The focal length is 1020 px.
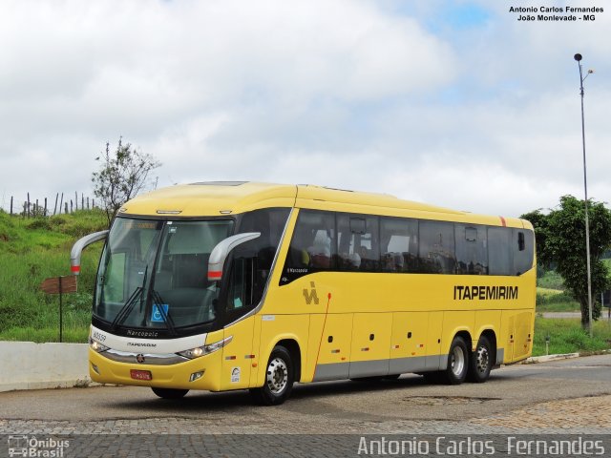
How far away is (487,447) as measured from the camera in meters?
11.6

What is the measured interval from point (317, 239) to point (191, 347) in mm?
3592

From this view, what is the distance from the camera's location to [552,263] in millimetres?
57281

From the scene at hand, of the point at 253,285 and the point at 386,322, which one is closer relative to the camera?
the point at 253,285

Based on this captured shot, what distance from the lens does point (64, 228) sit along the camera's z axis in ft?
177

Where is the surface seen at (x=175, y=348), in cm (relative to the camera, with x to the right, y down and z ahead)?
(-199, 183, 1555)

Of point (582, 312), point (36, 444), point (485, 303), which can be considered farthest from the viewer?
point (582, 312)

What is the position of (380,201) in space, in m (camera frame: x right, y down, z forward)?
(1.51, -0.55, 20.48)

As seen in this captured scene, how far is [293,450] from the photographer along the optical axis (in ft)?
36.5

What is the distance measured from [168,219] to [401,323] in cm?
641

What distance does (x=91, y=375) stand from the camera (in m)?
16.5

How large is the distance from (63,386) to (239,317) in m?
6.62

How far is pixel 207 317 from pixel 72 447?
4861mm

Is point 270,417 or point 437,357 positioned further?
point 437,357

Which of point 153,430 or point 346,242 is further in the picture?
point 346,242

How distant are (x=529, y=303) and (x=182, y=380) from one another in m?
12.8

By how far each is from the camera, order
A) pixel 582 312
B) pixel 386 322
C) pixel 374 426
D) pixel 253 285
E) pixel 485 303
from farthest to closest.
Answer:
1. pixel 582 312
2. pixel 485 303
3. pixel 386 322
4. pixel 253 285
5. pixel 374 426

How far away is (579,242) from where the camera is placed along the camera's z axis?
54938 mm

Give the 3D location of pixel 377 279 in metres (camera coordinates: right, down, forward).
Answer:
(1.40, 0.97, 19.81)

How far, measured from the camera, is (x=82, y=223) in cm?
5509

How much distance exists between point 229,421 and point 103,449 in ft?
12.0

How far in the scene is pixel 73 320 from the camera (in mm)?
28688

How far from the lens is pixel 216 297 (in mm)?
15648
